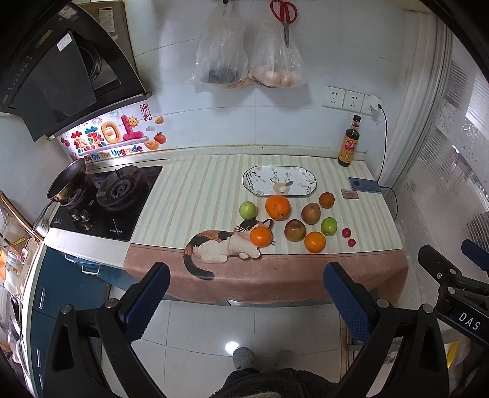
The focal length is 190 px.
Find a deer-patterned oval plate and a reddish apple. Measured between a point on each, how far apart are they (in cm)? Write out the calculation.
Deer-patterned oval plate: pixel (260, 180), depth ≈ 70.6 cm
Reddish apple: pixel (160, 138), depth ≈ 77.1 cm
Gap across the image ≈ 50.4 cm
Depth gap = 77.1 - 70.6 = 6.5 cm
Total distance = √(gap across the image² + depth gap²) = √(50.4² + 6.5²) = 50.8 cm
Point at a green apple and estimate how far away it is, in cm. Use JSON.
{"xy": [328, 226], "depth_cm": 53.3}
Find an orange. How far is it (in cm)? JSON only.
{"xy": [314, 241], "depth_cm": 50.1}
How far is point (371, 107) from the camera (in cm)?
57.1
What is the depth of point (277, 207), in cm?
56.1
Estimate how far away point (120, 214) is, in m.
0.64
